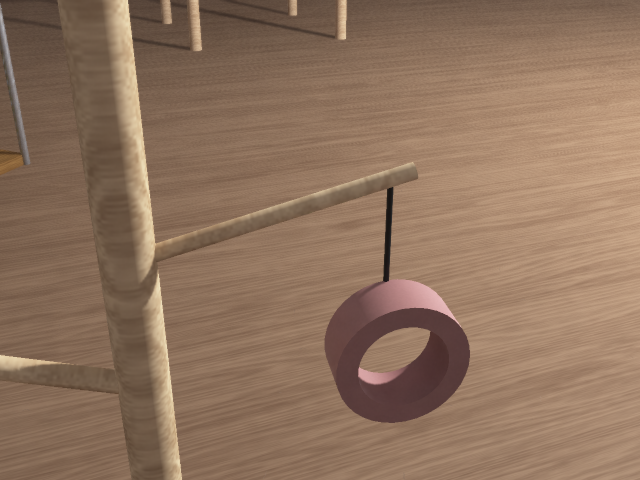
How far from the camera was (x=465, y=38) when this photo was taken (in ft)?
6.229

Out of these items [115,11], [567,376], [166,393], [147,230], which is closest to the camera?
[115,11]

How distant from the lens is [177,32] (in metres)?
1.970

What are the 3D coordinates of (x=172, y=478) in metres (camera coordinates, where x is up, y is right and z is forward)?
(-0.087, -0.054, 0.266)

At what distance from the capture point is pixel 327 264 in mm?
800

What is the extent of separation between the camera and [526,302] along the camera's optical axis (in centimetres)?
72.9

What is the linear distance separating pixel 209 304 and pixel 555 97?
93.7 cm

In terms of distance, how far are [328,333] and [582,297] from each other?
21.70 inches

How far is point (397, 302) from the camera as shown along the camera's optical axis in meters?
0.239

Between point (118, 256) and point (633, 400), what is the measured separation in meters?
0.504

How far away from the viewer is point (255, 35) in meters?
1.934

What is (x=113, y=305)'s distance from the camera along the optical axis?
23.0cm

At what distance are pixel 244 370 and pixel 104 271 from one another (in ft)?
1.368

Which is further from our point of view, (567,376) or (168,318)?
(168,318)

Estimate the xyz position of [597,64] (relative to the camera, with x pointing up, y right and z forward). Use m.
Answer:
(0.394, 0.623, 1.640)

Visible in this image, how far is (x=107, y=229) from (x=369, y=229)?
0.673m

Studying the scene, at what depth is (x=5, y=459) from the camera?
0.534 m

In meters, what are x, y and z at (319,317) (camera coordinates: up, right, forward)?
(-0.075, 0.000, 0.705)

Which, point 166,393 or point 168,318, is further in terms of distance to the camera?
point 168,318

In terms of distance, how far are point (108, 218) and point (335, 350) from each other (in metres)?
0.085

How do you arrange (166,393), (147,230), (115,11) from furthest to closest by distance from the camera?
(166,393) > (147,230) > (115,11)

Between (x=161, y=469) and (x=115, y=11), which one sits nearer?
(x=115, y=11)

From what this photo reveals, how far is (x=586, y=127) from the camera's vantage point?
123.2 centimetres
